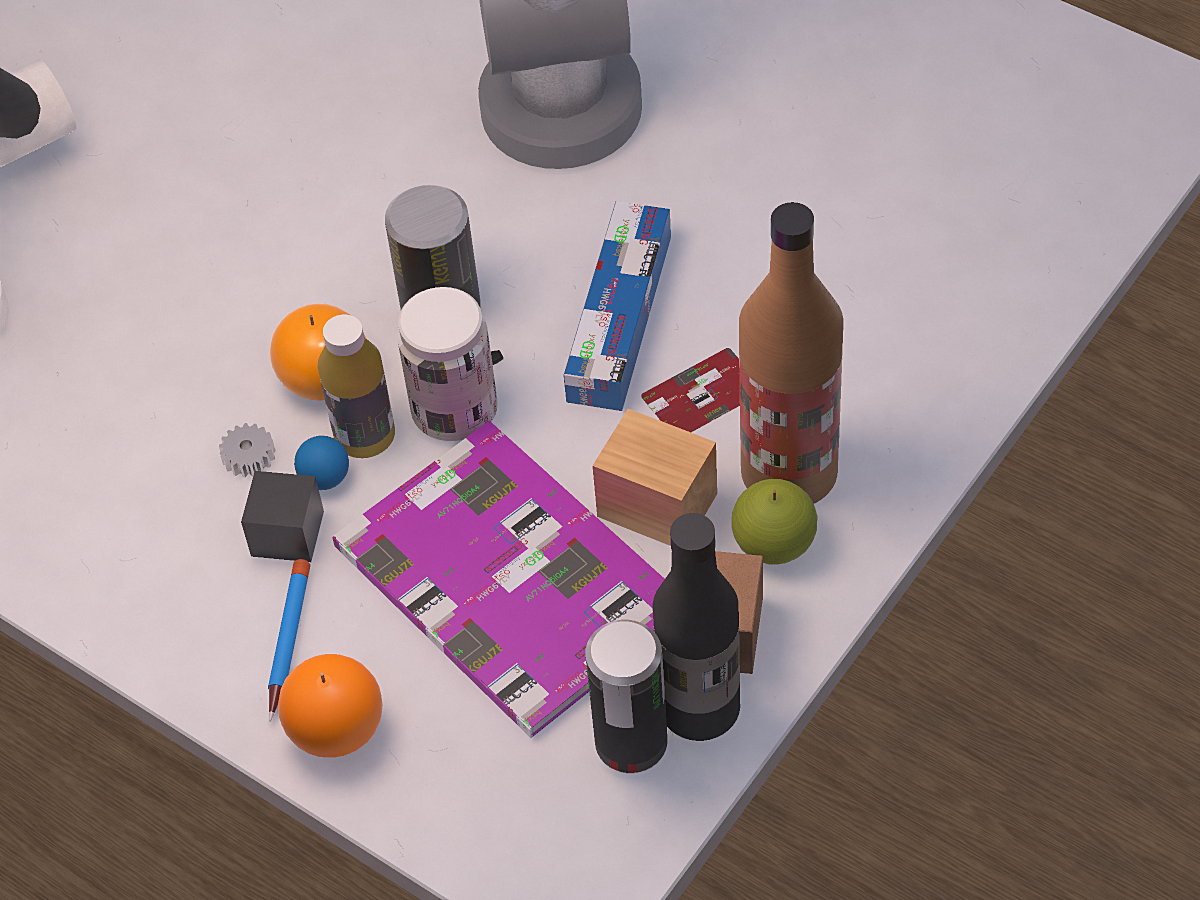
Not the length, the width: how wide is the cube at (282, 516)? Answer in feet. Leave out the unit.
0.2

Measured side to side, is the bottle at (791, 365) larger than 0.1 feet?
Yep

